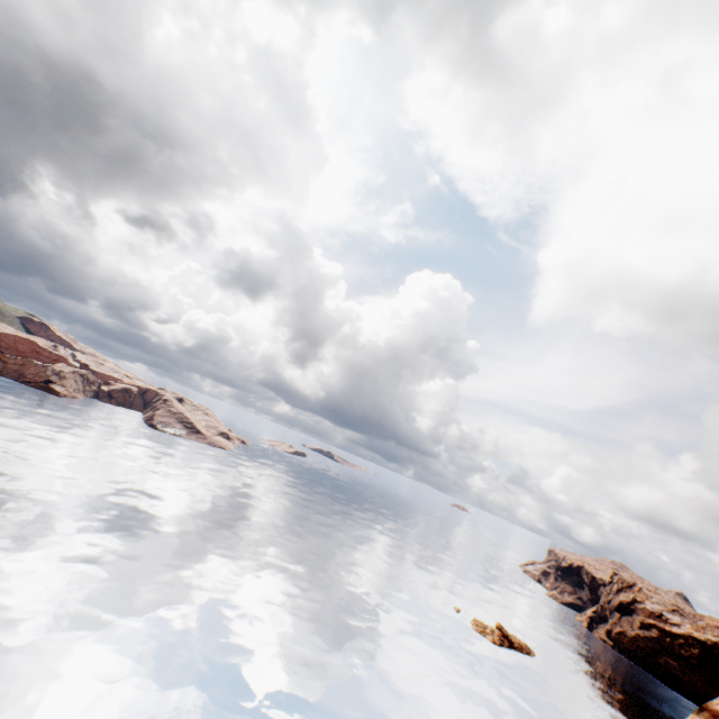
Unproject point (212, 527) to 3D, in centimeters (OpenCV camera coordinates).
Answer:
(-2379, 2726, 5834)

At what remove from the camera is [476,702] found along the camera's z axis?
3975 centimetres

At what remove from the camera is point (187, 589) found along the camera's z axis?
39156 millimetres

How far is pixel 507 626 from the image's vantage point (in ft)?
222

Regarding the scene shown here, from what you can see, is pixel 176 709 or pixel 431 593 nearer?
pixel 176 709

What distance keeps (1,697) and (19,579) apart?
1265 centimetres

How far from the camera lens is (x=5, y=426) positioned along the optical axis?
66062mm

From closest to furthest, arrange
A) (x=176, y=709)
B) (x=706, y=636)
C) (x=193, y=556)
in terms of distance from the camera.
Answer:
(x=176, y=709) → (x=193, y=556) → (x=706, y=636)

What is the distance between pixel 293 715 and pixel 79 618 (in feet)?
62.5

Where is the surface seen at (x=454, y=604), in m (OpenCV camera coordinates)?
(17.84, 46.13, 67.56)

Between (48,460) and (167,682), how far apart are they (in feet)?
162

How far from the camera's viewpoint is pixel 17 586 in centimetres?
3006

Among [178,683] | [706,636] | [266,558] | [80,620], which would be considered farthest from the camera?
[706,636]

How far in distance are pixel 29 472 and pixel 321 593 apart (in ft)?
149

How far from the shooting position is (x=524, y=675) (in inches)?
1992

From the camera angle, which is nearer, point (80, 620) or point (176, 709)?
point (176, 709)

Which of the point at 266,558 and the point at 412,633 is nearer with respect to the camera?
the point at 412,633

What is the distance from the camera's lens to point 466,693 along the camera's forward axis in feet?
134

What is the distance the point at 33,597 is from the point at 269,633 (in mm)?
21043

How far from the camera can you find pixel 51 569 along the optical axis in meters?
33.8

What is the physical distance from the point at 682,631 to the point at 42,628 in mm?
100706

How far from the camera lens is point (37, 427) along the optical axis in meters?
72.8

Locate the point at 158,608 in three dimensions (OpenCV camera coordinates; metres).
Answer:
(-19.16, 23.77, 34.34)
